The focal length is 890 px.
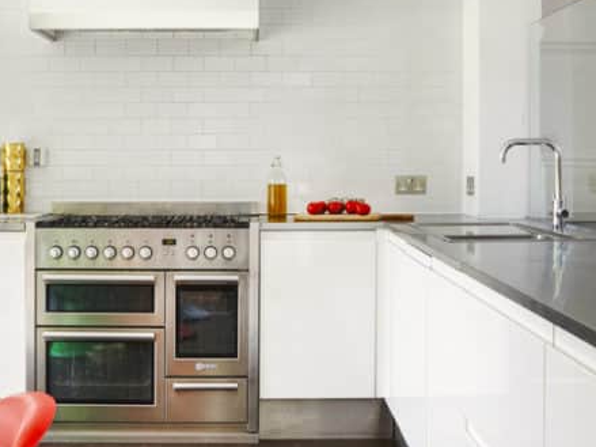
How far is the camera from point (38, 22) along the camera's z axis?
3995 millimetres

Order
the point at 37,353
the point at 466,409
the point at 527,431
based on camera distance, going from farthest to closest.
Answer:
the point at 37,353
the point at 466,409
the point at 527,431

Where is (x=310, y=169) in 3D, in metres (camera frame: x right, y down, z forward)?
(0.06, -0.28, 4.52)

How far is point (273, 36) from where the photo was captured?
4.48 m

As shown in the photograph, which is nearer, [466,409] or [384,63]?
[466,409]

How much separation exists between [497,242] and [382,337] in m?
1.04

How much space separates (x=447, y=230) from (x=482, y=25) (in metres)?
1.21

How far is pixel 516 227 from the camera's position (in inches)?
148

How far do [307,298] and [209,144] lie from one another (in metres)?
1.03

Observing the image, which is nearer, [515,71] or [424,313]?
[424,313]

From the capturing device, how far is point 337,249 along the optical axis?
12.9 ft

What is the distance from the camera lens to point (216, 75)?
447cm

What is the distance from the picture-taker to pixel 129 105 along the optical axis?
445 cm

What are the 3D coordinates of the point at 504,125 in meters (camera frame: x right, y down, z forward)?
(0.98, -0.47, 4.33)

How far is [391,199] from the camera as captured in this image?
4.55 meters

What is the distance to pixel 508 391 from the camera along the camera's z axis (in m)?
1.95

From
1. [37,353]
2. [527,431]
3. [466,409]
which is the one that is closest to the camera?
[527,431]

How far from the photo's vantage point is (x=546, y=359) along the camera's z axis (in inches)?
66.2

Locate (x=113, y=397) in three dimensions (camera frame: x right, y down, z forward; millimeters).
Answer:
(-810, 758, 3889)

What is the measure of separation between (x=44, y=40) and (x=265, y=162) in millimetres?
1279

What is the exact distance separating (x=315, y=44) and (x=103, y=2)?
1.10m

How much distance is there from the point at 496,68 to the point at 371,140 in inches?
27.4
